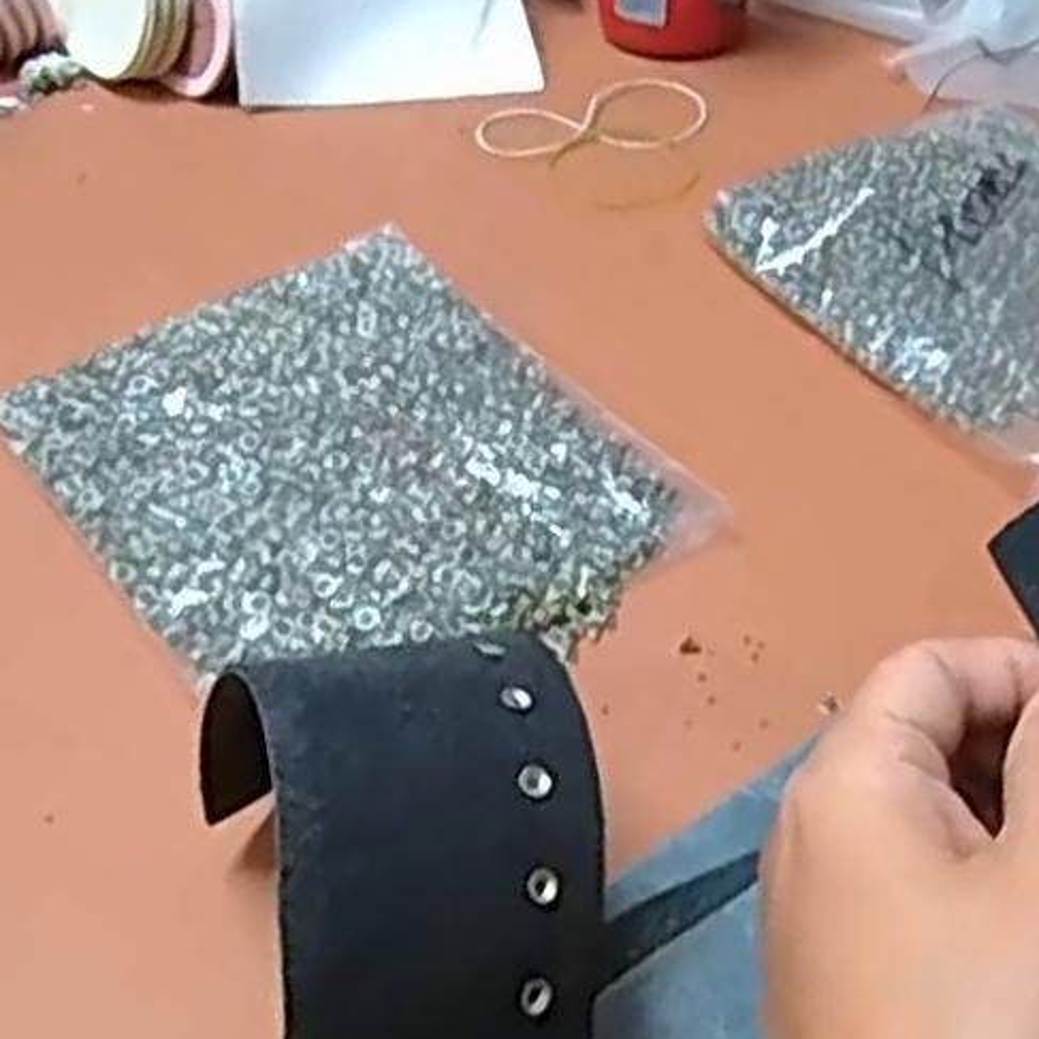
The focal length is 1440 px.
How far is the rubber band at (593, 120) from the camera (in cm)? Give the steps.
Edges: (473, 128), (710, 113)
Real size ≈ 9.7 cm
Size in pixels = √((710 − 473)² + (128 − 113)²) = 237 px
Distance from the camera = focal length × real size / size in pixels = 1440 × 9.7 / 237 = 58.9 cm
